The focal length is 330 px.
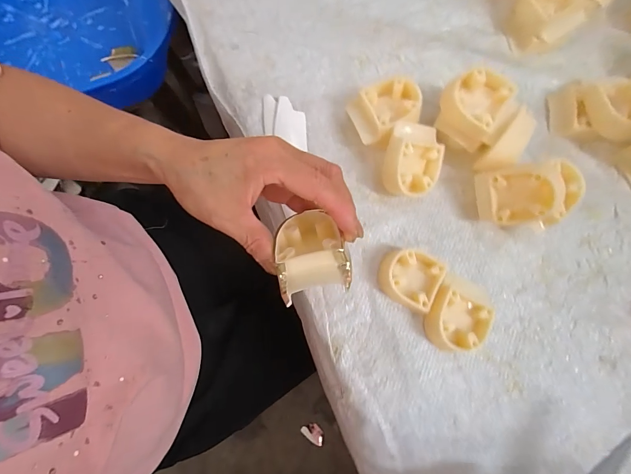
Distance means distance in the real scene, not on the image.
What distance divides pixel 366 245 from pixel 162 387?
8.24 inches

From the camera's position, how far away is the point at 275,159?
0.634 ft

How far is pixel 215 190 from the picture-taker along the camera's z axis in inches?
8.01

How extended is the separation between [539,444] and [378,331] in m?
0.16

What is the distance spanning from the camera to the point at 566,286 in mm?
301

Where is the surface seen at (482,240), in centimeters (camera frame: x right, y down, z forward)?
(15.6, 0.3, 30.4)

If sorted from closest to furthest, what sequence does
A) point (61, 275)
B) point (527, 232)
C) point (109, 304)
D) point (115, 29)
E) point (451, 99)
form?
point (61, 275), point (109, 304), point (451, 99), point (527, 232), point (115, 29)

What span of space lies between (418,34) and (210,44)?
21.8cm

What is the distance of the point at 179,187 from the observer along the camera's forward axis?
0.694ft

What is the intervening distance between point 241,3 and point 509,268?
14.74 inches

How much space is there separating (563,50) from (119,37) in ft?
2.34

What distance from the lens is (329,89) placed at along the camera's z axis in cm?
33.0

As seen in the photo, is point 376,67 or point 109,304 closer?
point 109,304

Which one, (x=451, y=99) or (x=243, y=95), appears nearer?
(x=451, y=99)

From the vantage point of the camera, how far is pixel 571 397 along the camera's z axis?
28.3cm

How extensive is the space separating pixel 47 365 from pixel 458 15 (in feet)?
1.54

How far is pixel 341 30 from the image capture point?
337 mm

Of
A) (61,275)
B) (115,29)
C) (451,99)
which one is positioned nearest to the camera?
(61,275)

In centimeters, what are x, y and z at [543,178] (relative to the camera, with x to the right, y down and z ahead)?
(17.7, -4.5, 25.2)

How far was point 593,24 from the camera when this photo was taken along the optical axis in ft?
1.14

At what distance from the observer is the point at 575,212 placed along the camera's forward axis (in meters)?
0.31

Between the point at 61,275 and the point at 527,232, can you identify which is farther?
the point at 527,232

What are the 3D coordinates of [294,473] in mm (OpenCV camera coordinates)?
(-58, 653, 909)
